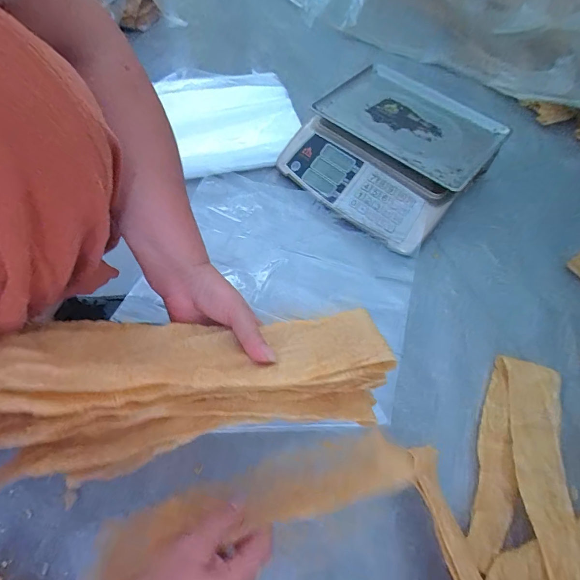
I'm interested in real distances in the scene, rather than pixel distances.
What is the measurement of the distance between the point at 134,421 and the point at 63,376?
7.1cm

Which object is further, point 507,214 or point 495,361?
point 507,214

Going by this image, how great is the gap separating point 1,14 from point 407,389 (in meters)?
0.571

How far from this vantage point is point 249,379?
0.911 ft

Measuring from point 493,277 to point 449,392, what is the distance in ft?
0.819

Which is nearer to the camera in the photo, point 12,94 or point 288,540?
point 12,94

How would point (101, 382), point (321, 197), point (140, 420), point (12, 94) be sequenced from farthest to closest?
point (321, 197), point (140, 420), point (101, 382), point (12, 94)

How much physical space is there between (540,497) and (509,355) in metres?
0.207

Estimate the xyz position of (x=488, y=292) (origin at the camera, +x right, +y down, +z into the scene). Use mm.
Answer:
(363, 4, 618)

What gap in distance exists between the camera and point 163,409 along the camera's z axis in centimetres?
28.3

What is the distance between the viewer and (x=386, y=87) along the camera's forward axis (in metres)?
0.759

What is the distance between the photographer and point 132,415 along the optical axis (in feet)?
0.915

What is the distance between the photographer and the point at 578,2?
758 mm

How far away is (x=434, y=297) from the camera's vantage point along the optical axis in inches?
23.79

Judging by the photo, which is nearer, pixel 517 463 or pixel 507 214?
pixel 517 463

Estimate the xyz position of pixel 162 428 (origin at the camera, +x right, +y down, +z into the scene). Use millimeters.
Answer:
(-108, 117, 286)

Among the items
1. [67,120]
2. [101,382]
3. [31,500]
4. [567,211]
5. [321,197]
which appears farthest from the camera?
[567,211]

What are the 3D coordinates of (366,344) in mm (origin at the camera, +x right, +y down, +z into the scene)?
(71, 51, 315)

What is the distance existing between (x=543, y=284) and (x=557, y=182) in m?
0.340

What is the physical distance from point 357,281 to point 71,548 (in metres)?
0.550

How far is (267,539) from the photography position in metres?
0.304

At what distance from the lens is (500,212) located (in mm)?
740

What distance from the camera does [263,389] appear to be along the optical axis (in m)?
0.304
